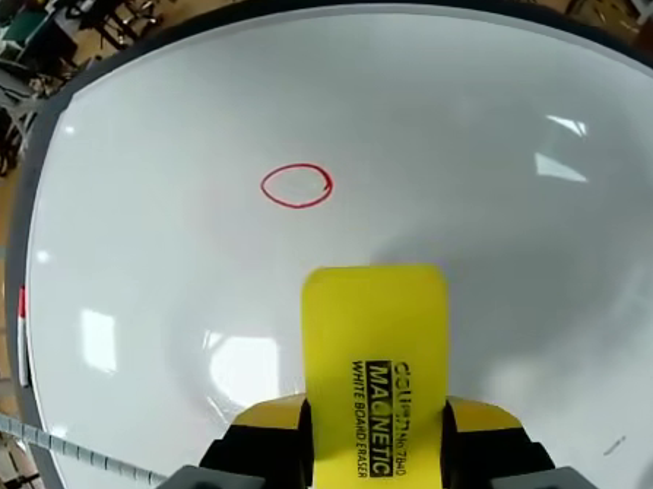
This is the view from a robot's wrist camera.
Input: What distance separates the point at (456, 329) from the camera, in cm?
Output: 14.5
Input: Check whether the distance from the camera to the flat yellow rectangular eraser at (374, 348) is below 20 cm. Reply YES or NO.
Output: YES
Input: Am I right that the point at (119, 247) is closer to the camera than the point at (563, 345), or not? Reply YES or NO.
Output: NO
